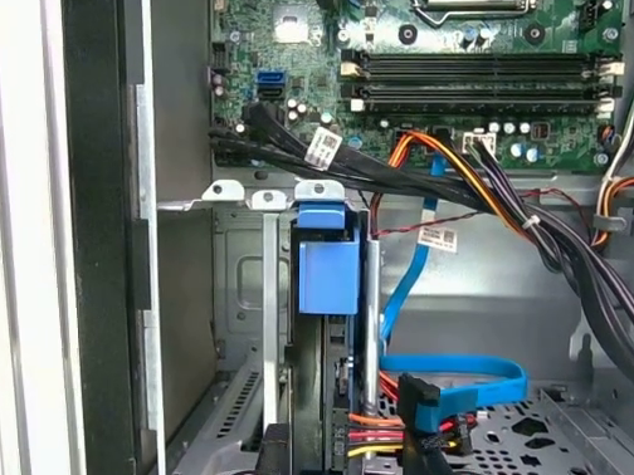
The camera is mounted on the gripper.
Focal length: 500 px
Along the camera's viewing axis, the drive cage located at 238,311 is 34 cm out.
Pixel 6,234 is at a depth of 36 cm.
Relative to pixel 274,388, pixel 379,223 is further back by 14 cm.
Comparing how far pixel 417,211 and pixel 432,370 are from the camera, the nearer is pixel 432,370.
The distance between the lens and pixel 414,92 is 30 cm.
